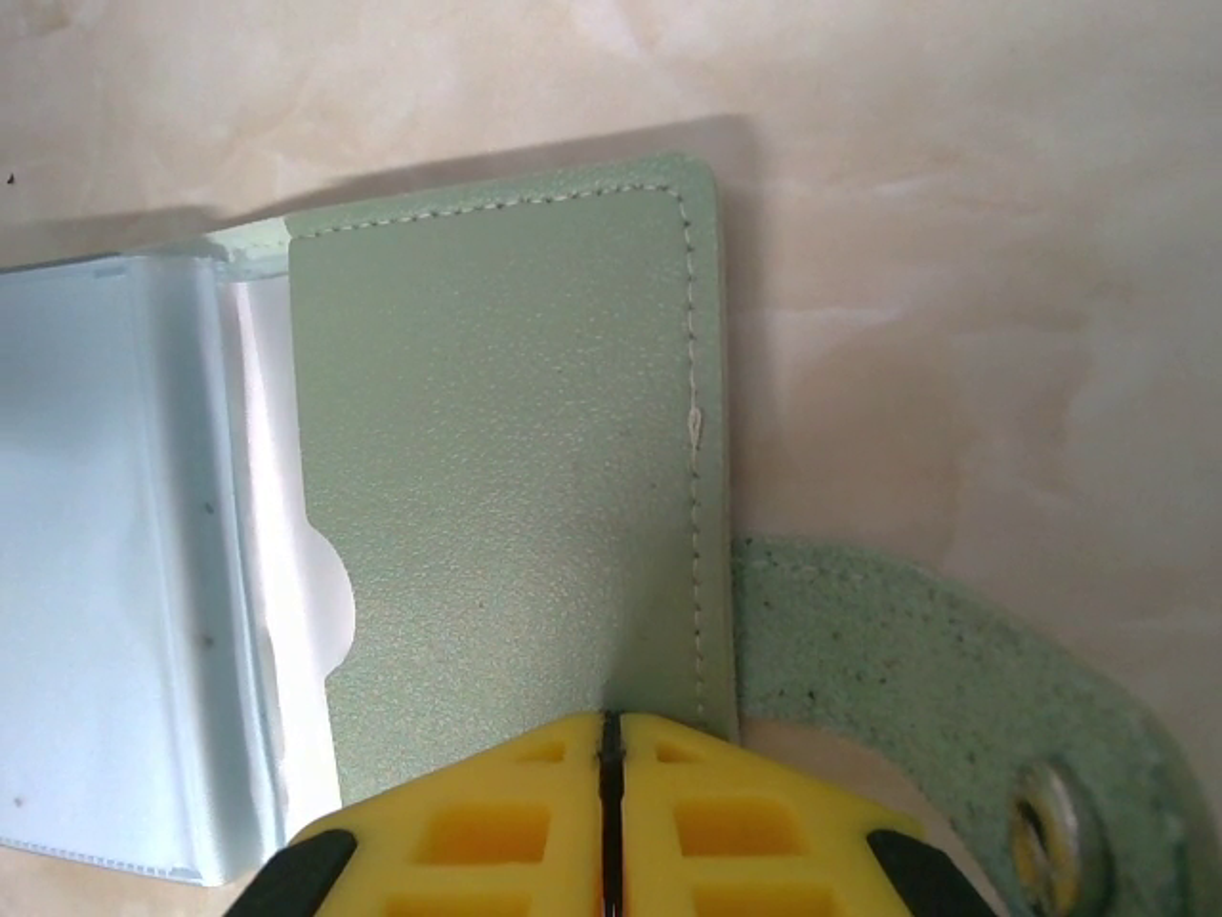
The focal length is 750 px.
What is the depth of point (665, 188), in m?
0.081
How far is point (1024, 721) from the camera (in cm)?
7.5
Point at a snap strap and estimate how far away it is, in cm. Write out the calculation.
Position in the image: (898, 709)
Edges: (926, 800), (1046, 639)
Apparent size = √((1046 - 926)² + (800 - 639)²) = 201 px
Real size ≈ 2.2 cm
Distance from the camera = focal length · real size / apparent size = 750 · 2.2 / 201 = 8.2 cm
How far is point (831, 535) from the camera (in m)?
0.082
